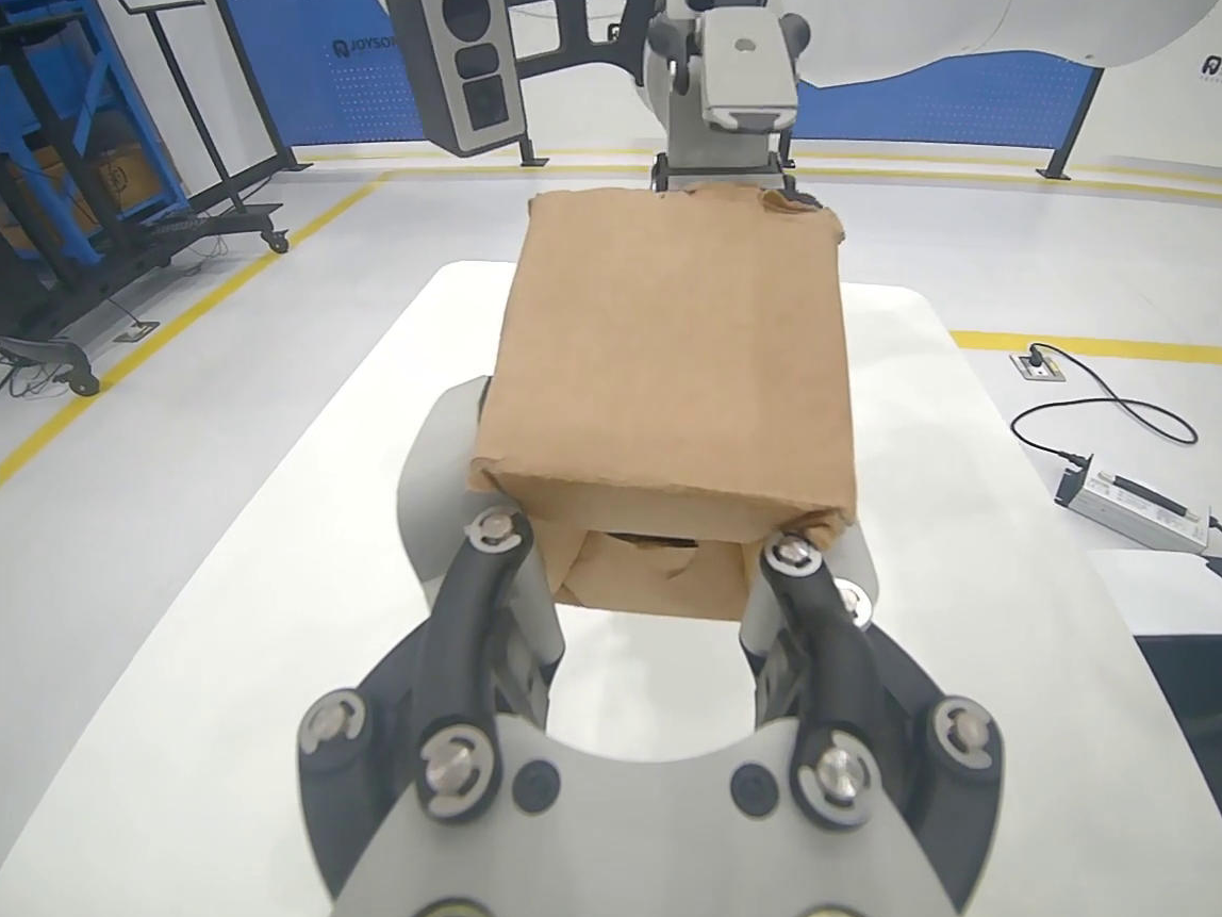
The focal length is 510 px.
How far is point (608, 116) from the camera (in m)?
2.72
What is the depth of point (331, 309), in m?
1.77
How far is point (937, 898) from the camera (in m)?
0.05
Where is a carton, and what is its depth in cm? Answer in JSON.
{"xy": [667, 369], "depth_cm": 9.5}
